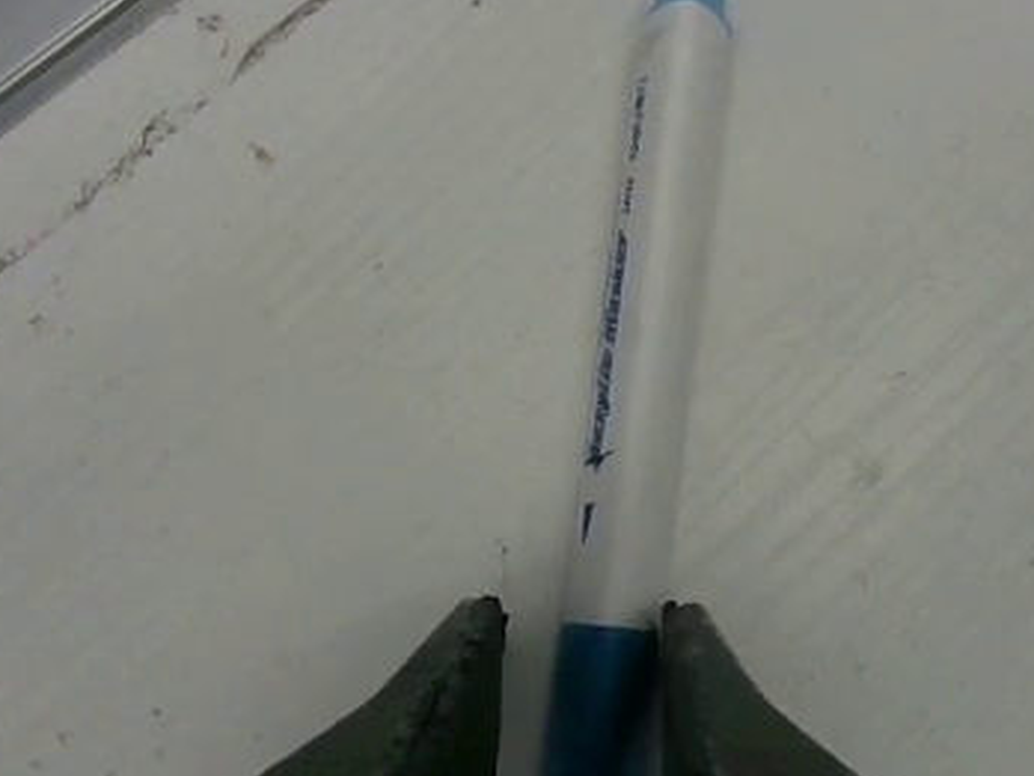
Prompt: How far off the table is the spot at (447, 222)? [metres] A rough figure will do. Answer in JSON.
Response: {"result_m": 0.00}

